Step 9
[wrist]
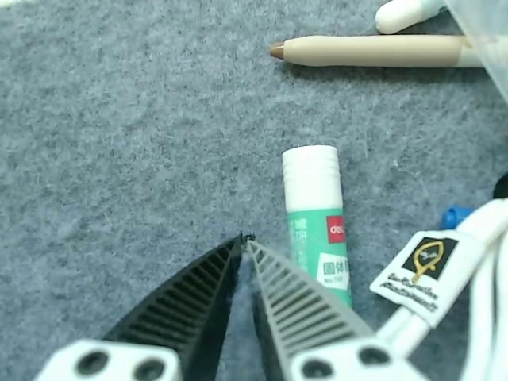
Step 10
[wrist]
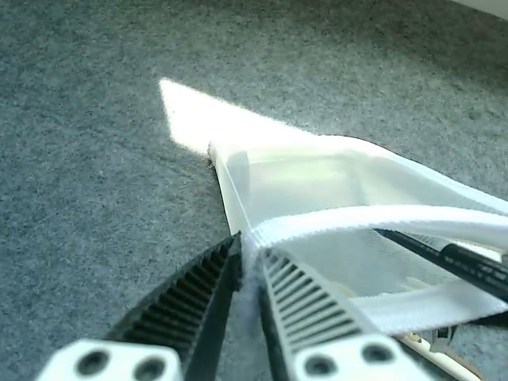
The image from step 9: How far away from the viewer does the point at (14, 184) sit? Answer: 15.8 centimetres
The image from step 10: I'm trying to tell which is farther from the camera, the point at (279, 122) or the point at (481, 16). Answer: The point at (481, 16)
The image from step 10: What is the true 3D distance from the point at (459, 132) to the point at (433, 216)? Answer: 24.8 centimetres
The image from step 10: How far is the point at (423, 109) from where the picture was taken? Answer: 34.0 centimetres
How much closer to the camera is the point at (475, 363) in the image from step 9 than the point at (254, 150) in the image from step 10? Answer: 20.3 centimetres
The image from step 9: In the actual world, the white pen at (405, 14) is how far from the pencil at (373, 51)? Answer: 1.8 centimetres
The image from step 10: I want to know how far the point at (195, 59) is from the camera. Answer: 34.2 centimetres
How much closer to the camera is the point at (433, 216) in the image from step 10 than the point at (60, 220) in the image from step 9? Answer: 2.1 centimetres
